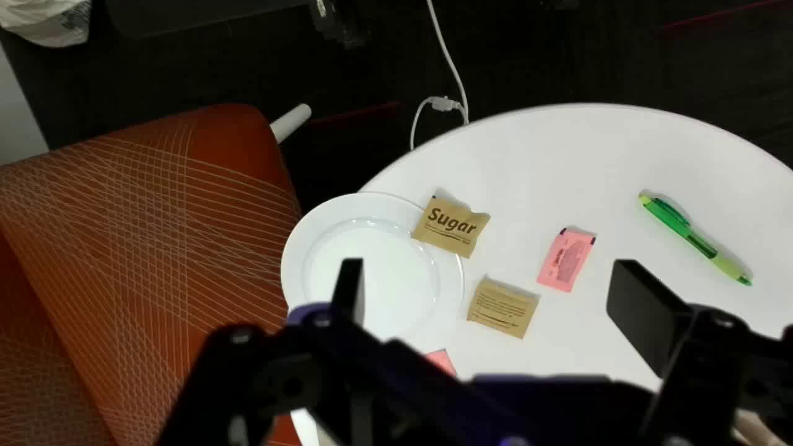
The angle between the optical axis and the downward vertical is 18°.
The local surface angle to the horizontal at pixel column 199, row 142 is 32°.
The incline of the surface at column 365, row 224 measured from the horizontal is 3°.
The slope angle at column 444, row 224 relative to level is 4°.
